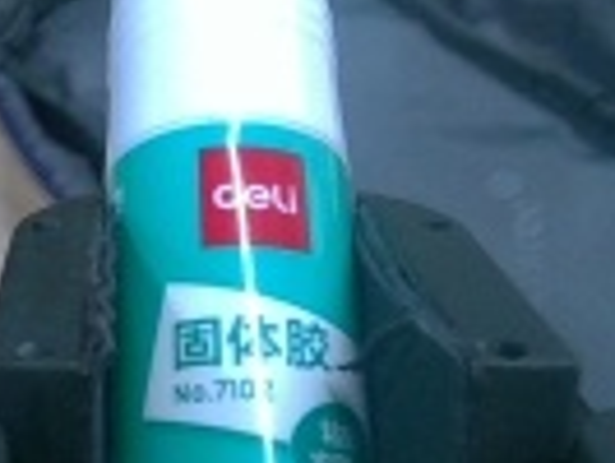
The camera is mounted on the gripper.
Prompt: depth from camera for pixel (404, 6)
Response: 262 mm

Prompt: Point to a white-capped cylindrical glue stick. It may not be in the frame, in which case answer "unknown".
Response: (233, 363)

